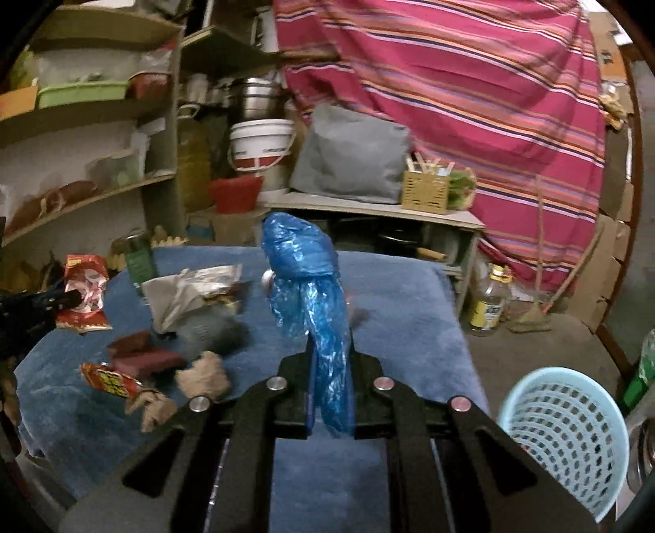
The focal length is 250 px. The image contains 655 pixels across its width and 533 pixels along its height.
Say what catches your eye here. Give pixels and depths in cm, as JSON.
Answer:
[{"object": "table", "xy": [401, 287], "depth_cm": 42.3}]

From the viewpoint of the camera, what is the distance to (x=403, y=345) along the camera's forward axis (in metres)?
0.299

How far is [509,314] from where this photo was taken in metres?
1.085

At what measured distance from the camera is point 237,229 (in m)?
0.823

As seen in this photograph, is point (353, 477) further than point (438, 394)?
No

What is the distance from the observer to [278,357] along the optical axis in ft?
0.947

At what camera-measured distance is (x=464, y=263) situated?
805 millimetres

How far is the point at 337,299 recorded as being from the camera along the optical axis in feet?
0.384

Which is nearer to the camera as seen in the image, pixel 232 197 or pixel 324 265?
pixel 324 265

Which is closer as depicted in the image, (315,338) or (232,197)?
(315,338)

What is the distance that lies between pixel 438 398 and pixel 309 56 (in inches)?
54.80

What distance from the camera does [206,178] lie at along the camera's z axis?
3.247 ft

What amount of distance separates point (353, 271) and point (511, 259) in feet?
3.648

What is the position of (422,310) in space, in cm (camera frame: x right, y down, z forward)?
(14.3, 6.2, 36.2)

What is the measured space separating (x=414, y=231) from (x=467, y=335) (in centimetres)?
56.4

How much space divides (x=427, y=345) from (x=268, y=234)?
0.250 meters

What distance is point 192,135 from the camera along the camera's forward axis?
0.846m

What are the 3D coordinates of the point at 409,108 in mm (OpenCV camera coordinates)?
(368, -726, 933)
